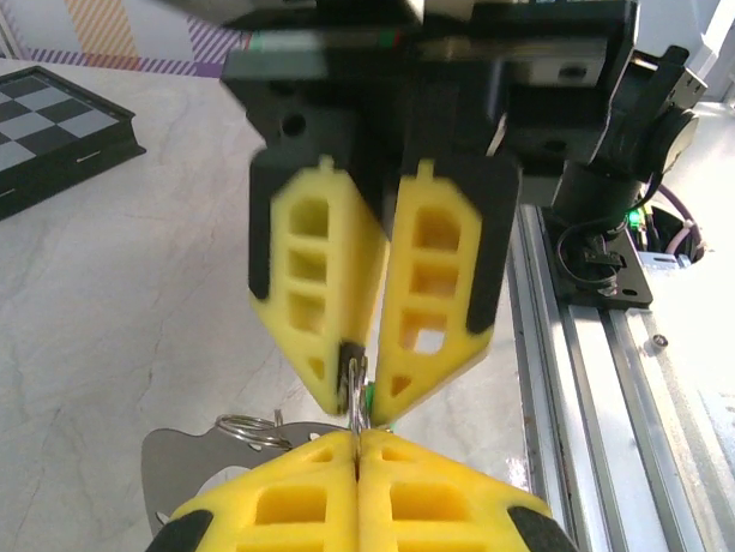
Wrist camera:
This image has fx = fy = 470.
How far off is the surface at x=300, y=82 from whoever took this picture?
Maybe 113 millimetres.
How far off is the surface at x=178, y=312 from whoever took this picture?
Maybe 332 millimetres.
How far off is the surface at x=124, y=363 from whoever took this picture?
Maybe 300 millimetres.
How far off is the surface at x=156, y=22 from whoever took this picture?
Maybe 653 millimetres.
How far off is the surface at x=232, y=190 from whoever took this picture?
Maybe 440 millimetres.
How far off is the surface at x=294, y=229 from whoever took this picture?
Maybe 117 millimetres.
